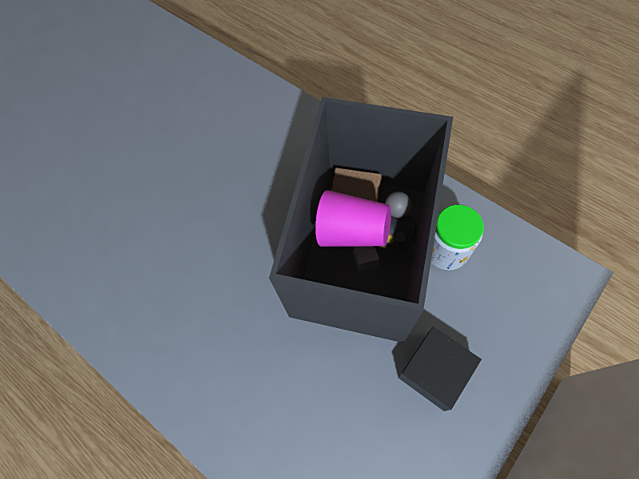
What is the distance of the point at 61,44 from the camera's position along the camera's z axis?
1.08 meters

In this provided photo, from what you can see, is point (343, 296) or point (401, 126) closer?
point (343, 296)

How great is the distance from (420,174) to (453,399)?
0.38 metres

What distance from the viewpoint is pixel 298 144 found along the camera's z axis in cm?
93.0

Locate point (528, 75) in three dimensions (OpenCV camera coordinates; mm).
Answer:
(809, -636, 1751)

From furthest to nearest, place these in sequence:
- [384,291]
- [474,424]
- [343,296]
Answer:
[384,291] → [474,424] → [343,296]

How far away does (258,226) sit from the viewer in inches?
33.93

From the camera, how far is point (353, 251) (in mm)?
809

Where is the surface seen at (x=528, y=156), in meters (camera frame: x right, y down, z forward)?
(0.744, -0.297, 1.611)

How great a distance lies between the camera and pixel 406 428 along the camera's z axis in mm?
709

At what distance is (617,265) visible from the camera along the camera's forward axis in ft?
4.71

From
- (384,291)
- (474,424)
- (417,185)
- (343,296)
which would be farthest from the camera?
(417,185)

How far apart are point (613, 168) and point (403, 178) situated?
44.81 inches

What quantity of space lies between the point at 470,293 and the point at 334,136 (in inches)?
14.16

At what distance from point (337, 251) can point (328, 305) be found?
198 mm

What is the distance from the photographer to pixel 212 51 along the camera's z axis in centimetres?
104.4

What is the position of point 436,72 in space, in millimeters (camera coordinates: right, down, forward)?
(461, -660, 1783)

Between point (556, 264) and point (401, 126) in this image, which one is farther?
point (556, 264)

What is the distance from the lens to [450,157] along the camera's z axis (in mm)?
1627

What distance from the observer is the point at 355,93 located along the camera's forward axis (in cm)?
176.6

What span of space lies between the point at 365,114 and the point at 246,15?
1538 millimetres

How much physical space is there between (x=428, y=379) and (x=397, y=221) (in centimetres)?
25.3
